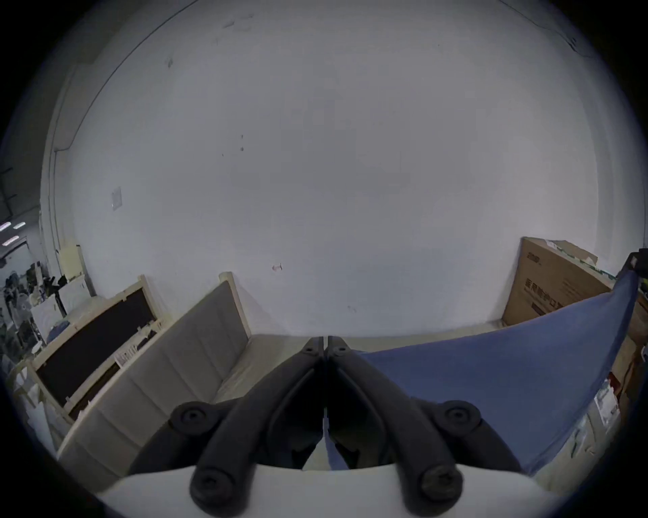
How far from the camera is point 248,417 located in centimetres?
4.5

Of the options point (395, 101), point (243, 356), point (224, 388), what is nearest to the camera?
point (395, 101)

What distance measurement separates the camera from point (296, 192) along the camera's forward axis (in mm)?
718

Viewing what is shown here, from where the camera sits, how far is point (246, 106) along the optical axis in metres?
0.601

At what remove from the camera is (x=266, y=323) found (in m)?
0.969

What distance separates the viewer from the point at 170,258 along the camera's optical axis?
93.0 cm

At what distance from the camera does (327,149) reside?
0.644 m

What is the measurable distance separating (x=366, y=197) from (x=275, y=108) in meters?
0.523

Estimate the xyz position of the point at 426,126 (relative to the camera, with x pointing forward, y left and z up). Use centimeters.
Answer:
(55.0, -38.8, 50.9)

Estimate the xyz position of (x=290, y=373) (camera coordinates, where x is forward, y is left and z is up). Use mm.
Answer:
(72, 15, -49)

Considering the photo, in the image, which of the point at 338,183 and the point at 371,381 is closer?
the point at 371,381

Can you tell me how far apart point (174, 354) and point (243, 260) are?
51.6 centimetres

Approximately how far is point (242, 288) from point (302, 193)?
1.832ft

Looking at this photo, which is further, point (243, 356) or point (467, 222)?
point (243, 356)

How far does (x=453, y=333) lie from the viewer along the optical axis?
798 mm

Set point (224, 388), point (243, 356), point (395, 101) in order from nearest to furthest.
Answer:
point (395, 101)
point (224, 388)
point (243, 356)

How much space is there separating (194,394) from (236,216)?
768 mm

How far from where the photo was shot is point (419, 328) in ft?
2.794

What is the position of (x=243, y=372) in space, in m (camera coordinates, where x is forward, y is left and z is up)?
(0.736, 0.373, -0.518)

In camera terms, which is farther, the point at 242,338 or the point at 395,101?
the point at 242,338

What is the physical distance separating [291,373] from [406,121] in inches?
32.08

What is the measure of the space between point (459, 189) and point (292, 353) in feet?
3.414

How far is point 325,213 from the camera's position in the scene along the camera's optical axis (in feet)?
2.403
